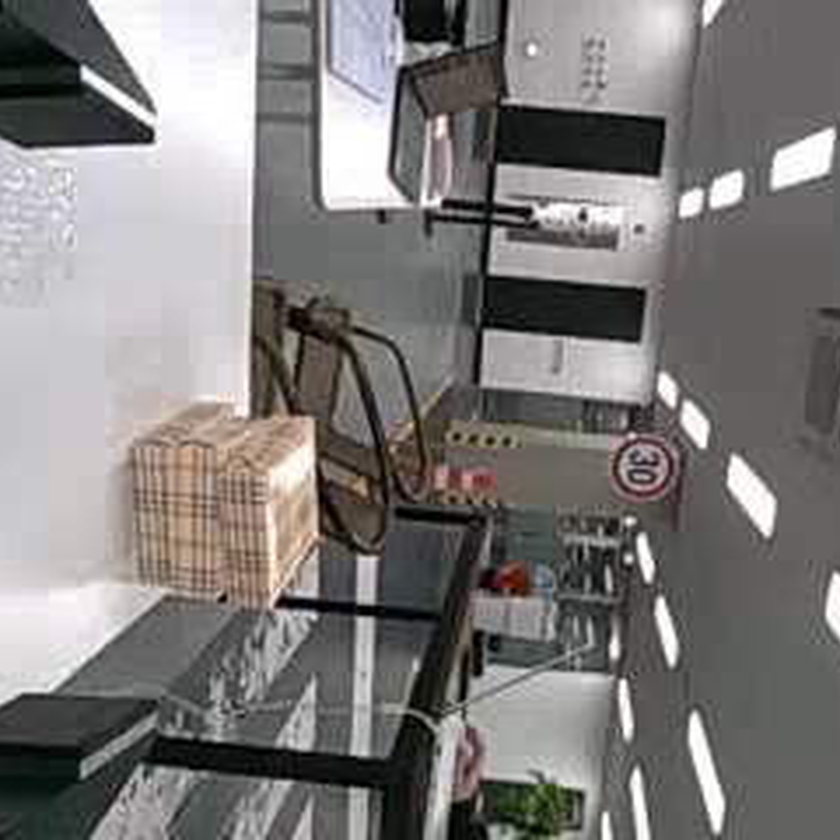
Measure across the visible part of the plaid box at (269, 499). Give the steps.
True span ≈ 12.8 cm
Endpoints: (269, 421), (269, 607)
Apparent span = 607 - 421 = 186 px
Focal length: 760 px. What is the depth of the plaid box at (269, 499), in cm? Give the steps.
Distance = focal length · true span / apparent span = 760 · 12.8 / 186 = 52.3 cm
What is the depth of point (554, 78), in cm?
929.5
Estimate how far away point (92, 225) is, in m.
0.428
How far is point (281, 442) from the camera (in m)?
0.522
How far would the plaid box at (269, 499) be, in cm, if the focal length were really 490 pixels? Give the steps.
Distance = focal length · true span / apparent span = 490 · 12.8 / 186 = 33.7 cm
